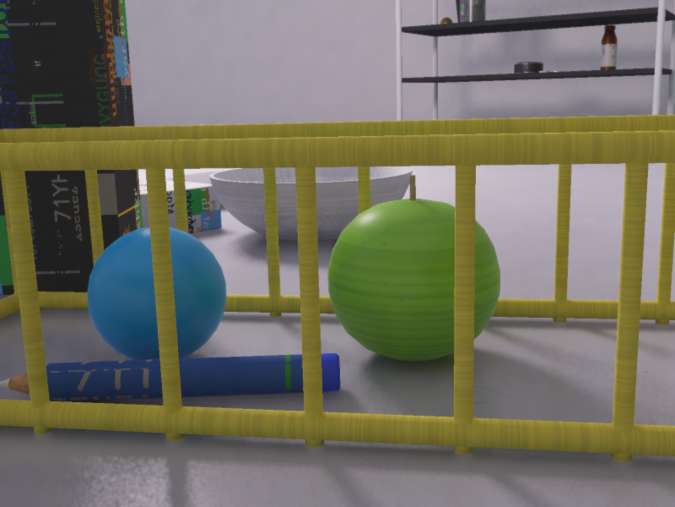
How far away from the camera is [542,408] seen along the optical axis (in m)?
0.261

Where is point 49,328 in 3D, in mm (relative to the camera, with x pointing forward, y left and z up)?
(371, 142, -37)

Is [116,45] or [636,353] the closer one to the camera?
[636,353]

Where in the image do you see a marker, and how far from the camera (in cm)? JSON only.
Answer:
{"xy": [191, 376], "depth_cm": 27.3}

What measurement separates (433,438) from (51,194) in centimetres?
29.0

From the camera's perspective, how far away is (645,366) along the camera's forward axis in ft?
0.980

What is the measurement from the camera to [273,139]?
0.220 metres

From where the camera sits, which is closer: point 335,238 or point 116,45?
point 116,45

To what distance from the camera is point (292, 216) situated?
54.1cm

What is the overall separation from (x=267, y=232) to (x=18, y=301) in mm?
139

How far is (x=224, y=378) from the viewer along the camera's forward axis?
273mm

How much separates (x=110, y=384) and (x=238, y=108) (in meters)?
3.367

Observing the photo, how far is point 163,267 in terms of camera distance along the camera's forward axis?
0.233m

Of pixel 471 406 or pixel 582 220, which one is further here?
pixel 582 220

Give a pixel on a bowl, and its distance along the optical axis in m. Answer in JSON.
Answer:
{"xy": [329, 196], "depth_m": 0.530}

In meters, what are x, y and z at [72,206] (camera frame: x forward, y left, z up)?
(0.428, 0.150, 0.027)

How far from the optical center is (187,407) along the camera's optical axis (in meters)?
0.244

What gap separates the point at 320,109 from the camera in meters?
3.314

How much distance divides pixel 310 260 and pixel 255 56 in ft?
11.002
